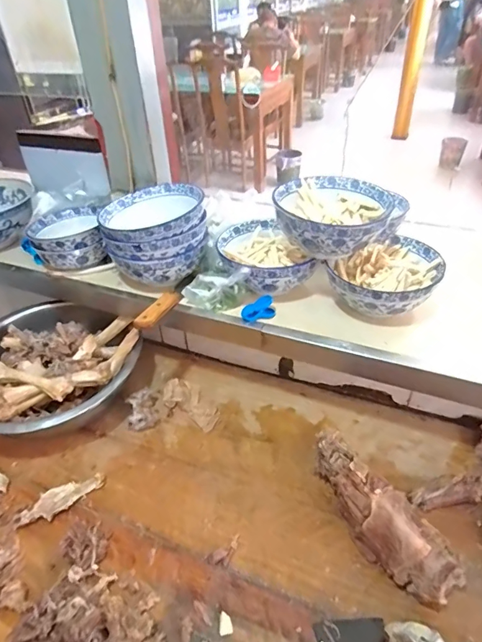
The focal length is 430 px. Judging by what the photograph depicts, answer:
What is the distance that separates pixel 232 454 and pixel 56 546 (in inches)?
12.30

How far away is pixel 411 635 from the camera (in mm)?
537

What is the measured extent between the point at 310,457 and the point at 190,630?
31.7 cm

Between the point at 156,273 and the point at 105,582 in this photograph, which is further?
the point at 156,273

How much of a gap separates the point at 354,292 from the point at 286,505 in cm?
36.2

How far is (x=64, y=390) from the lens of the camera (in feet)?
2.457

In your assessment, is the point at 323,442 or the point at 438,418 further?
the point at 438,418

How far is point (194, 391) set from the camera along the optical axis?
0.870 metres

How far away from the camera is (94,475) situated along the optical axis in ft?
2.427

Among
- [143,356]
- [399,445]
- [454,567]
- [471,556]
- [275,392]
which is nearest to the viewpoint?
[454,567]

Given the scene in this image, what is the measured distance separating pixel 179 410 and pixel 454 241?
0.783 metres

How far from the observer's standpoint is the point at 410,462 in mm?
750

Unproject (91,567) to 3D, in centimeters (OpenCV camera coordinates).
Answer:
(-21.7, 35.7, 61.9)

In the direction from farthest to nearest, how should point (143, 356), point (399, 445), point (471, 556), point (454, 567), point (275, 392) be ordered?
point (143, 356)
point (275, 392)
point (399, 445)
point (471, 556)
point (454, 567)

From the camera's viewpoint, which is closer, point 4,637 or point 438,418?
point 4,637

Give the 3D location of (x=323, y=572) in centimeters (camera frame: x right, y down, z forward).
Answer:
(11.9, 36.4, 61.7)

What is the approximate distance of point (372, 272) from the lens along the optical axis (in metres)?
0.741

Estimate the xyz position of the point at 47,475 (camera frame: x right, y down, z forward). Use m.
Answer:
(-0.343, 0.274, 0.757)

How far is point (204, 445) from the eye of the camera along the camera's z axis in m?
0.790

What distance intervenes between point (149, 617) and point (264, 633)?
0.154 m

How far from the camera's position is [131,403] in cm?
83.3

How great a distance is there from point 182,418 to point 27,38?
801 mm

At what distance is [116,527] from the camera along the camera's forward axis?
67.9 centimetres
